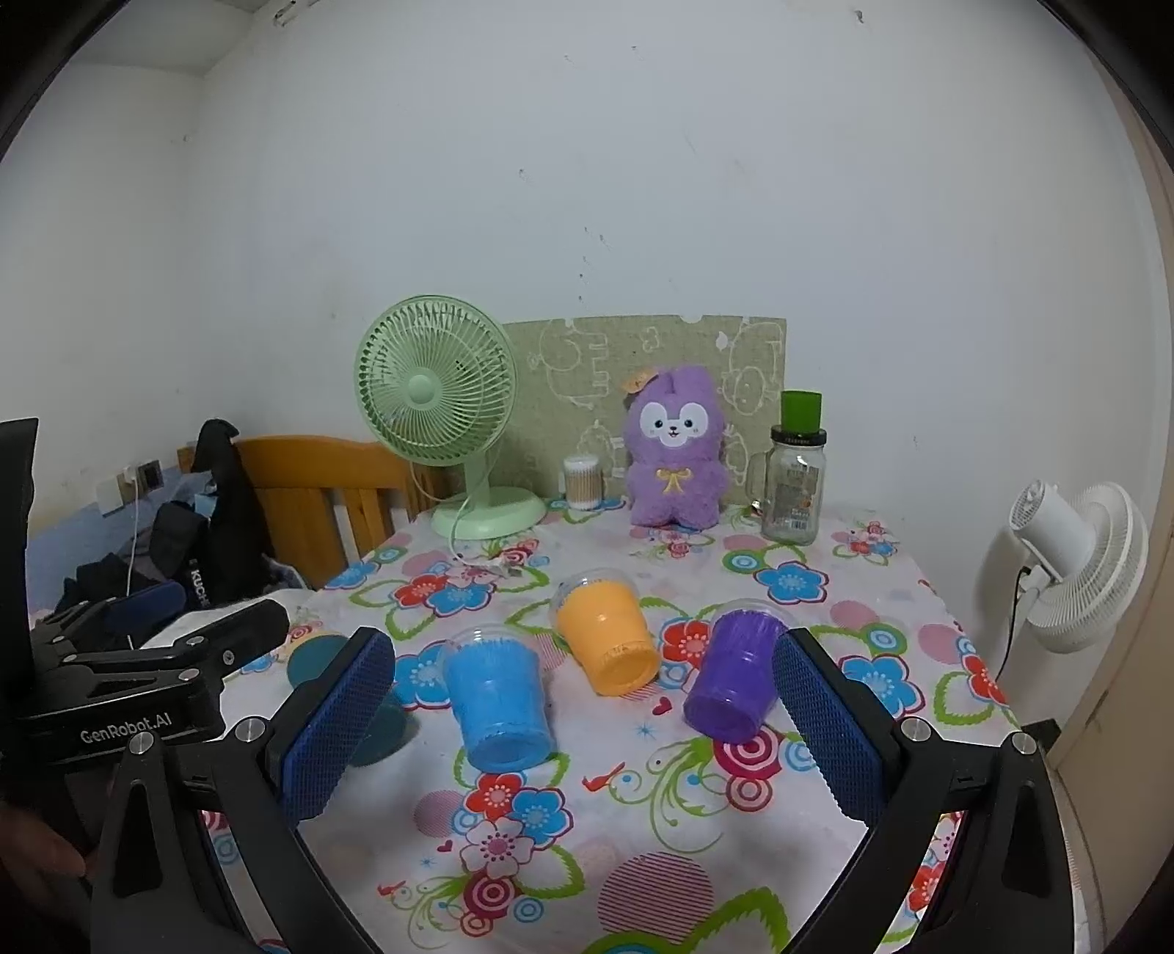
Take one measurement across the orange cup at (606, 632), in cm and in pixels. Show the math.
Actual span ≈ 5.9 cm
Edge pixels: (570, 647), (643, 617)
Span in the image = √((643 - 570)² + (647 - 617)²) = 79 px
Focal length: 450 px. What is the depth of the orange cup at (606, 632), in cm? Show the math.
Depth = focal length × actual span / span in the image = 450 × 5.9 / 79 = 33.6 cm
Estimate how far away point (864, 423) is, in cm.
58.5
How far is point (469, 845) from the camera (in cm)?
19.7
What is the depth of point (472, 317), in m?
0.482
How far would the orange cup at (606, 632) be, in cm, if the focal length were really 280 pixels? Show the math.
Depth = focal length × actual span / span in the image = 280 × 5.9 / 79 = 20.9 cm
